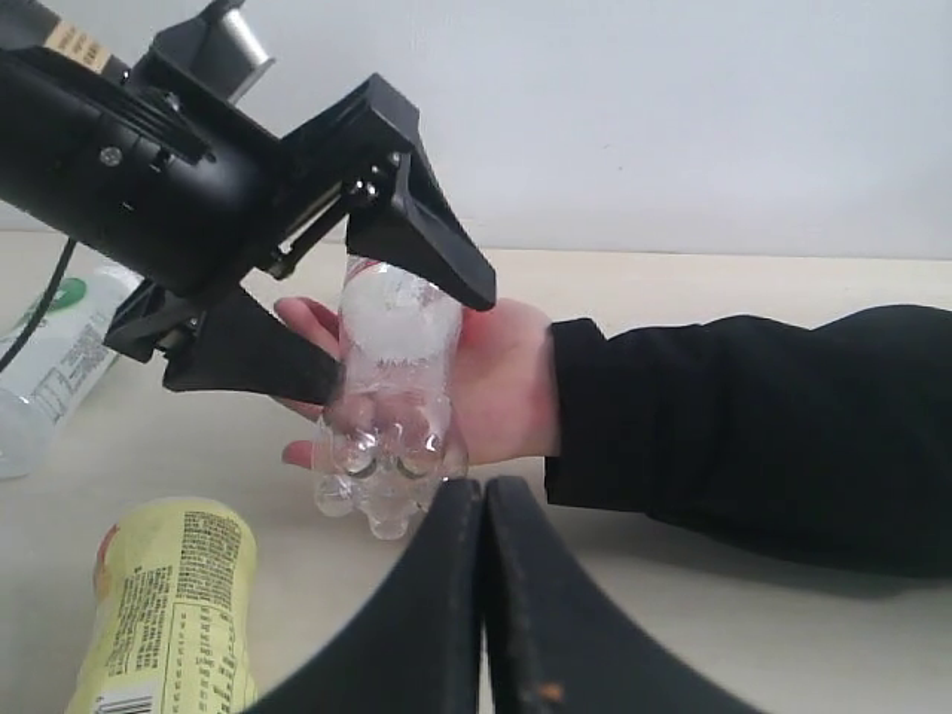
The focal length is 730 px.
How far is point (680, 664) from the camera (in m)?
0.069
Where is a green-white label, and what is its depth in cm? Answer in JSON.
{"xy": [52, 357], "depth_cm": 42.7}
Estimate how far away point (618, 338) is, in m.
0.330
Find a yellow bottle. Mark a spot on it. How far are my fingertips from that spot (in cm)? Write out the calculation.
Where the fingertips would meet: at (483, 535), depth ~ 12.0 cm
Yellow bottle: at (156, 610), depth ~ 26.6 cm
Ahead = object depth - fingertip depth = 26.6 - 12.0 = 14.6 cm
Right of the fingertips ~ -11.5 cm
Down from the fingertips ~ 6.7 cm
Total distance = sqrt(ahead**2 + right**2 + down**2) = sqrt(14.6**2 + (-11.5)**2 + 6.7**2) = 19.8 cm
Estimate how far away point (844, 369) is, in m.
0.305
